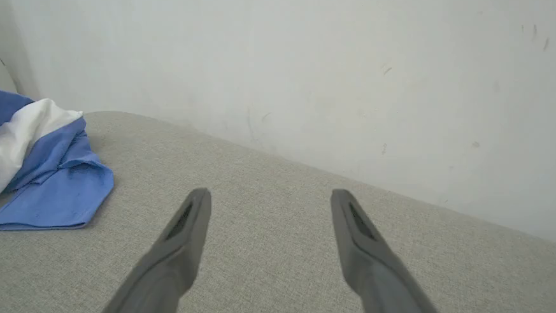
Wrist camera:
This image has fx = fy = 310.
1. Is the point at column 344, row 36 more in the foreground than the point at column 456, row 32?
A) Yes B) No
B
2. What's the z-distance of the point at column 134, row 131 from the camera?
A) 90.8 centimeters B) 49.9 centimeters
B
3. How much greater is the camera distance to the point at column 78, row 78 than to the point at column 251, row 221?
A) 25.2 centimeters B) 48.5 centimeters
B
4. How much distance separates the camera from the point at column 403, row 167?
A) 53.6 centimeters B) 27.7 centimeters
A
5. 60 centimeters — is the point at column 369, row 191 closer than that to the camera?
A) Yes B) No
A
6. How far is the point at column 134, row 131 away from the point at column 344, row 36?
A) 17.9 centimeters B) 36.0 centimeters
B
